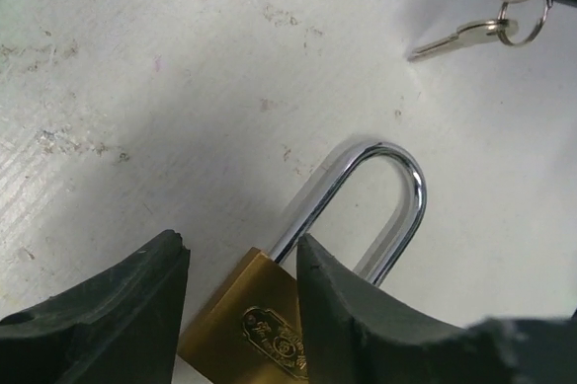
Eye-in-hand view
Prompt: If the brass padlock slides left in the image, does the sideways gap between it and the thin key @ column 476, row 33 get smaller?
Response: no

Prompt: If image x increased to the left instead, would the x of the thin key @ column 476, row 33 minus the x of the brass padlock be negative or positive?
Response: negative

Prompt: Looking from the bottom of the picture upward, is the brass padlock seen later than the thin key @ column 476, row 33?
Response: no

